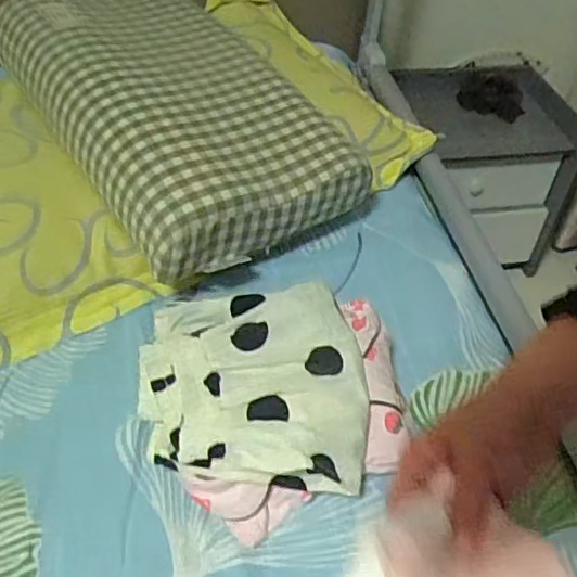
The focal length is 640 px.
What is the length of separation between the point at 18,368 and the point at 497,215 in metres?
1.009

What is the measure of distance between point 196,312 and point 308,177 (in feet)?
0.709

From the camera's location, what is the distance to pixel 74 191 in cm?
76.2

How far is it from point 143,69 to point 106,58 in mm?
48

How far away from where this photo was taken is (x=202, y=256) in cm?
68.2

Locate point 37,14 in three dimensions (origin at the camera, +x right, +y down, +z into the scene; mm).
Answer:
(-333, -363, 857)

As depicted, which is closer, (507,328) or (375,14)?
(507,328)

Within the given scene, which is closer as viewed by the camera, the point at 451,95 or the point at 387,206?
the point at 387,206

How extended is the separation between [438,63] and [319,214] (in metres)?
0.751

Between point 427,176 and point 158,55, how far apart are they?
1.286ft

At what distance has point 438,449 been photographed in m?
0.362

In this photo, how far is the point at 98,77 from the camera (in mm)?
763

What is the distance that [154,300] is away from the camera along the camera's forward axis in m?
0.734

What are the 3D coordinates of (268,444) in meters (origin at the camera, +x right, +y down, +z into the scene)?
(-0.016, 0.128, 0.524)

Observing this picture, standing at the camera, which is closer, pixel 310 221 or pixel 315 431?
pixel 315 431

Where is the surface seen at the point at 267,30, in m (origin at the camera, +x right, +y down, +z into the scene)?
(-0.033, -0.402, 1.001)

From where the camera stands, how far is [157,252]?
654 millimetres

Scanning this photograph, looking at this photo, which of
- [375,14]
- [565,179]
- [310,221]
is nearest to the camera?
[310,221]

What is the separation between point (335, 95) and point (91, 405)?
1.712ft

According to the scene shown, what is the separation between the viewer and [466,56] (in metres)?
1.359

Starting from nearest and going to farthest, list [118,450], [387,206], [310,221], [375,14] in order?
[118,450] < [310,221] < [387,206] < [375,14]

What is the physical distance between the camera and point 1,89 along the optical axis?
0.899 meters

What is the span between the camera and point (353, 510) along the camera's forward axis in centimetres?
56.5
